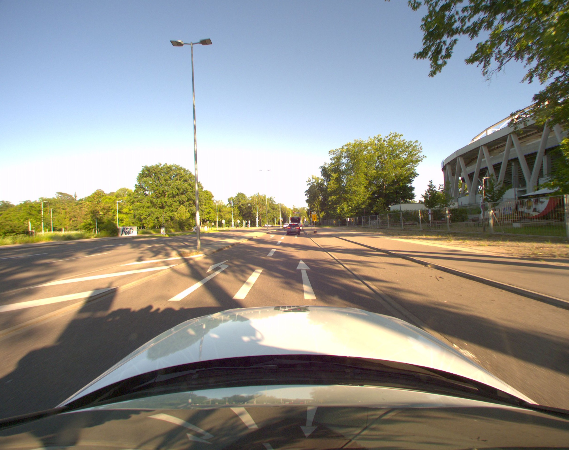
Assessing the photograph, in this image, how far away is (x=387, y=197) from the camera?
59561 mm

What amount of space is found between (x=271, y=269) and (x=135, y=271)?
453cm

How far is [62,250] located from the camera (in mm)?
14657

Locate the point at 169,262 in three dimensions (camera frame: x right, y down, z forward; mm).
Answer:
(-4682, 1524, 8812)

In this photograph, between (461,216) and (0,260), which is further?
(461,216)

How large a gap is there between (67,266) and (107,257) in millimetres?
2219

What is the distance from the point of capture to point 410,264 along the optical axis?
7028 mm

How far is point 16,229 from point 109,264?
21250 mm

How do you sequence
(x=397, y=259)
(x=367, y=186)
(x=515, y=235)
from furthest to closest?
(x=367, y=186), (x=515, y=235), (x=397, y=259)

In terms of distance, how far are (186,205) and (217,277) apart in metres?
62.1

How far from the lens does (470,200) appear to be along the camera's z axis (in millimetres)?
67346

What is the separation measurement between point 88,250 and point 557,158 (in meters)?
32.8

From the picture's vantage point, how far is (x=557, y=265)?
530cm

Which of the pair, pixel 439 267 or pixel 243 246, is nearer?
pixel 439 267

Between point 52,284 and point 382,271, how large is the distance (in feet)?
30.4

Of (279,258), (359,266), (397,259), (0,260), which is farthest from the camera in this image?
(0,260)

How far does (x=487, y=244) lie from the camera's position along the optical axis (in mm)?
9574

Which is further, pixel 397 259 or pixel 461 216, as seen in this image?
pixel 461 216

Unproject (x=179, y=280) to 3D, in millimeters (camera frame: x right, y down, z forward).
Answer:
(-2986, 1560, 6150)

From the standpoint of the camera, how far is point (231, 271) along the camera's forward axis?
7.07 metres

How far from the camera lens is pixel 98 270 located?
7756 mm

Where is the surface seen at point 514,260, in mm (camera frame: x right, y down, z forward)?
(6880, 1040, 6254)

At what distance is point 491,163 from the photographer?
57752 millimetres
